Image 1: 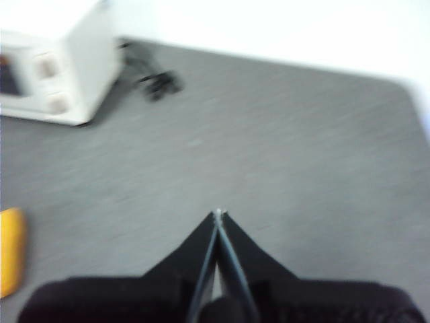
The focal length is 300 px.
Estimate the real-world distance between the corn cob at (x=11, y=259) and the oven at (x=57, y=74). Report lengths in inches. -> 10.9 in
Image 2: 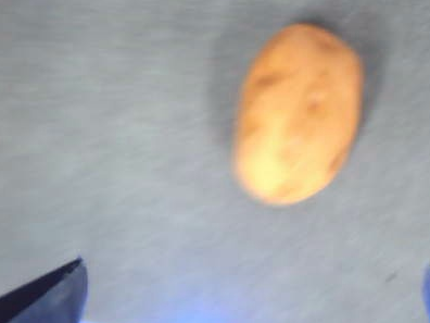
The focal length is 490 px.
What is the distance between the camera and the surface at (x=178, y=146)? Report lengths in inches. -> 12.4 in
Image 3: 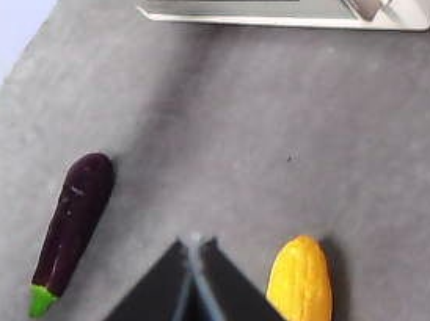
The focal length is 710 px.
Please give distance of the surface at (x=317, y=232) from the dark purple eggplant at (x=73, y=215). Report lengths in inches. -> 9.9 in
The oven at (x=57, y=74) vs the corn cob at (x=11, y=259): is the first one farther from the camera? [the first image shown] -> Yes
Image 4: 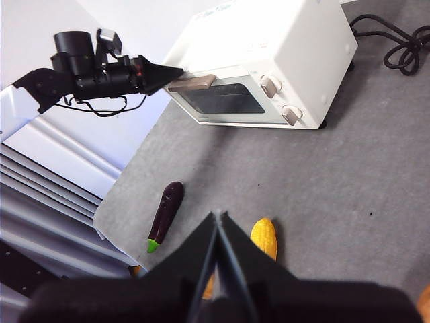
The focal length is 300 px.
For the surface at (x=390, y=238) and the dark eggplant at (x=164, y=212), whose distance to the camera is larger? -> The dark eggplant at (x=164, y=212)
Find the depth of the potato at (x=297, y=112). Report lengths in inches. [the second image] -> 9.8 in
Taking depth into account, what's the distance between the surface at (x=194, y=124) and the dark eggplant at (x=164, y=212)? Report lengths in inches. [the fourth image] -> 11.7 in
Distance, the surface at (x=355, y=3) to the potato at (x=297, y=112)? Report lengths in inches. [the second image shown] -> 3.4 in
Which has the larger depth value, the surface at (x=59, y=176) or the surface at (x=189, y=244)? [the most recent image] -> The surface at (x=59, y=176)
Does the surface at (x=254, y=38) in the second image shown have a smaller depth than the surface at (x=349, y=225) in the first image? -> Yes
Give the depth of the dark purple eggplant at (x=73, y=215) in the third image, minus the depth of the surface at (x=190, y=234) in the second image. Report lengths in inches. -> 14.2 in
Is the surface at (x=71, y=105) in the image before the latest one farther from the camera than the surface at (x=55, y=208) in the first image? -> Yes
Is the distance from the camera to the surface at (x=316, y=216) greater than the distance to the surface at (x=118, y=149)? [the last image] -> No
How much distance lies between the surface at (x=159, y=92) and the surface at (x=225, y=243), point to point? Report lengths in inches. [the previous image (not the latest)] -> 8.8 in
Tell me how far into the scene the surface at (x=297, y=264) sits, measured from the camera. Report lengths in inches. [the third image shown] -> 19.7 in
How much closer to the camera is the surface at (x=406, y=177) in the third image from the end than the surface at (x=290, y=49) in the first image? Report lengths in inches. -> 21.5 in
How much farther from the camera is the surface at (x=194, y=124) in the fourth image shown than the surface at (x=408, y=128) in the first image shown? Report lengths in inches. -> 5.8 in
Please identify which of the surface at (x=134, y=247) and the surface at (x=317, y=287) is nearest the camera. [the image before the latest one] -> The surface at (x=317, y=287)
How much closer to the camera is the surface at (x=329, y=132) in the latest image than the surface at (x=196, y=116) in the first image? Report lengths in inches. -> 4.5 in
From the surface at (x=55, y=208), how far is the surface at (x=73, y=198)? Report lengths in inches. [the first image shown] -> 1.2 in
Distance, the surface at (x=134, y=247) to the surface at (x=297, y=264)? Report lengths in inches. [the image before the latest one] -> 8.1 in
